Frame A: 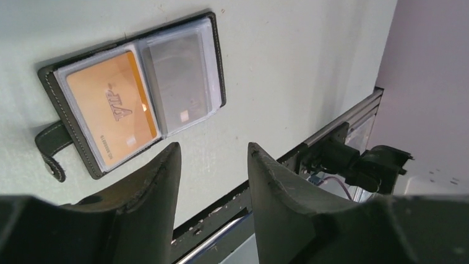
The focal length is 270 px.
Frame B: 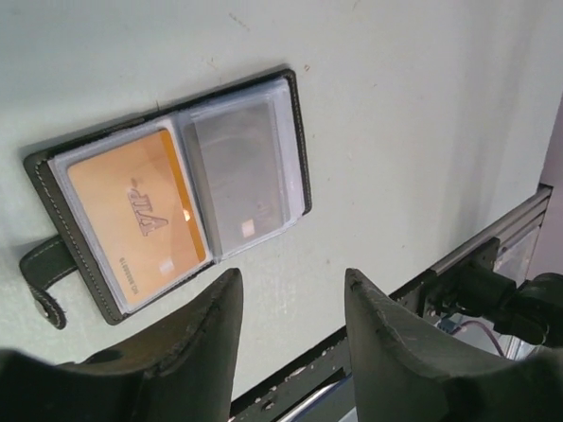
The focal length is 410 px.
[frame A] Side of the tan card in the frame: left.
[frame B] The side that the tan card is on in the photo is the left.
